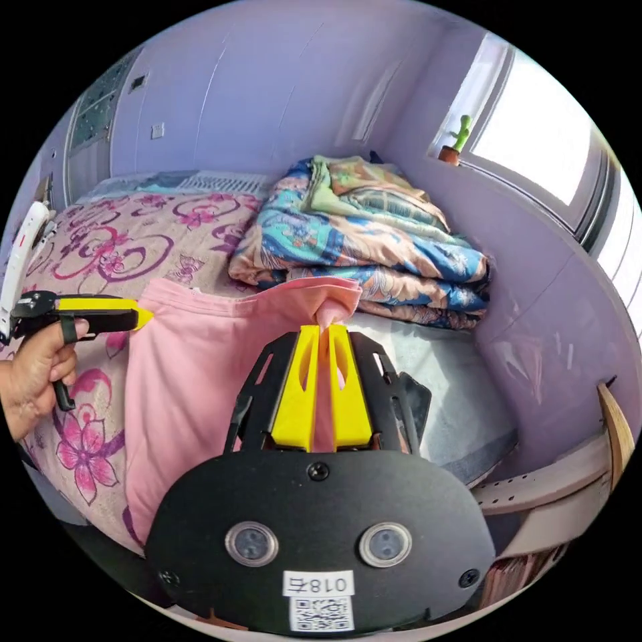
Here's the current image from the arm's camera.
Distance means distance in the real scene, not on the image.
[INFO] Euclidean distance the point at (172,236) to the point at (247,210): 27.4 centimeters.
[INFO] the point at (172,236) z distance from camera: 36.9 centimeters.
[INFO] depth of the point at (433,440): 25.8 centimeters.
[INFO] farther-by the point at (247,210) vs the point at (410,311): 13.9 centimeters.
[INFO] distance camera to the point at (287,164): 95.3 centimeters.
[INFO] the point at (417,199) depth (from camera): 42.9 centimeters.
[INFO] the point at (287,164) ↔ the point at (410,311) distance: 124.8 centimeters.
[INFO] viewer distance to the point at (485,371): 40.5 centimeters.
